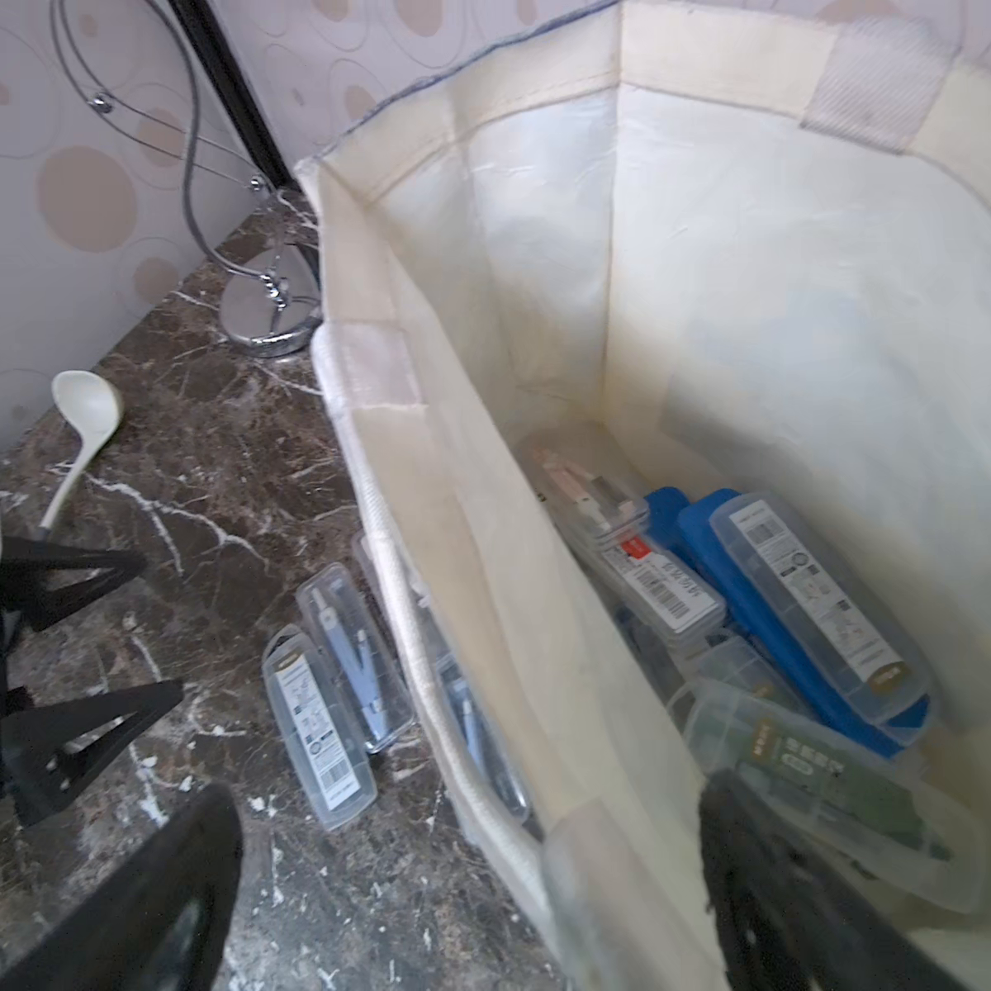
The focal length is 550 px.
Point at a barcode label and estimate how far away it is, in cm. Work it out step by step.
Position in the image: (296, 679)
Edges: (287, 665), (345, 799)
Apparent span = √((345 - 287)² + (799 - 665)²) = 146 px
Physical span ≈ 9.8 cm
Depth = focal length · physical span / apparent span = 550 · 9.8 / 146 = 36.9 cm
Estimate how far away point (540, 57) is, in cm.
22.8
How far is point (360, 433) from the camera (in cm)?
18.1
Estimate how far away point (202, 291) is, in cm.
67.5
